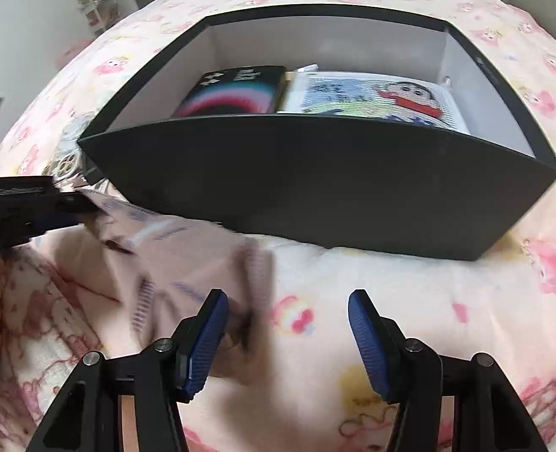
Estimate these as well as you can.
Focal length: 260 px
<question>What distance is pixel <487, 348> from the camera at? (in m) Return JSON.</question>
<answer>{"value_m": 0.099}</answer>
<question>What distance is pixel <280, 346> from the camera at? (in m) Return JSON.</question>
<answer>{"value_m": 0.121}</answer>
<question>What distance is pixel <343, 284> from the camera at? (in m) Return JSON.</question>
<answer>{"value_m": 0.137}</answer>
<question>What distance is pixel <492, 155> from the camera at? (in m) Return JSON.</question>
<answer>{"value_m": 0.072}</answer>
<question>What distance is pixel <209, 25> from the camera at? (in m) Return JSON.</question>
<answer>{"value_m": 0.236}</answer>
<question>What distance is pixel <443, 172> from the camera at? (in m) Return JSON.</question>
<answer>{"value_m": 0.088}</answer>
